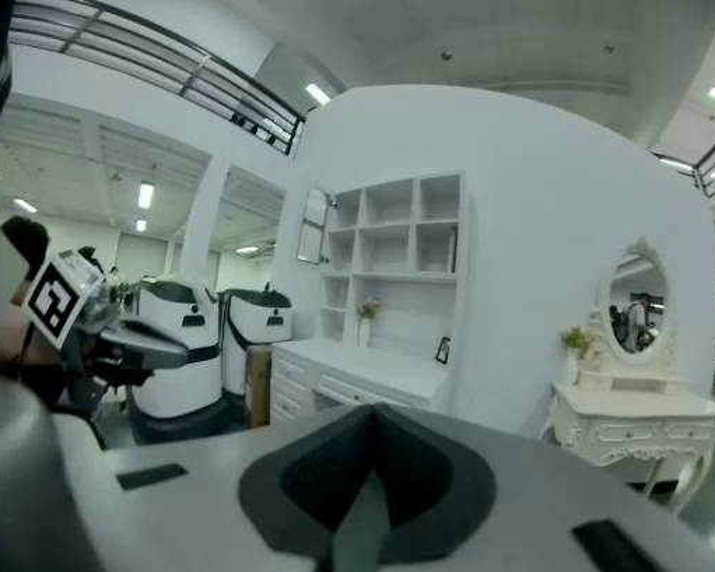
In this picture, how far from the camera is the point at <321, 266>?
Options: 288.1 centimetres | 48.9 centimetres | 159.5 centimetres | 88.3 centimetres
159.5 centimetres
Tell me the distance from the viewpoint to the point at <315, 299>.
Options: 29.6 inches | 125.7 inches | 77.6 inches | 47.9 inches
77.6 inches
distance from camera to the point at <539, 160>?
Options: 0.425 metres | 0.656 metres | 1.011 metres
1.011 metres
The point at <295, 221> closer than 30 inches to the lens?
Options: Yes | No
No
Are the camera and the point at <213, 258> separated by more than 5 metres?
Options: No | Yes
Yes
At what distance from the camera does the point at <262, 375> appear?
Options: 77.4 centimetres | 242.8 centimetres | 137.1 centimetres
137.1 centimetres
